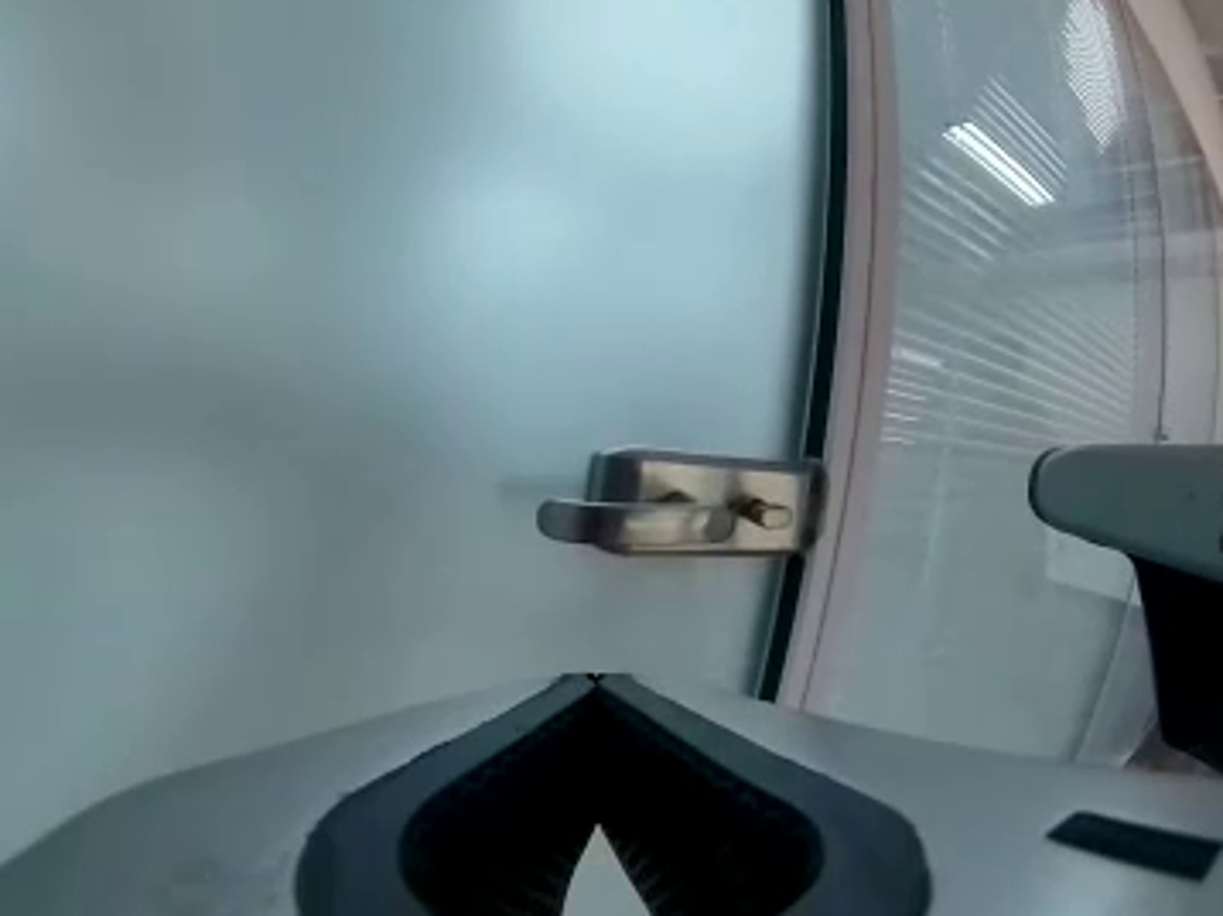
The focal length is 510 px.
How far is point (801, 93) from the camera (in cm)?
36.4
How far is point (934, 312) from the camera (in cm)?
42.9
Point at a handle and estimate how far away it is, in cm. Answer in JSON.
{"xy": [671, 510], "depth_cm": 32.9}
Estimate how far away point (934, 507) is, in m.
0.459
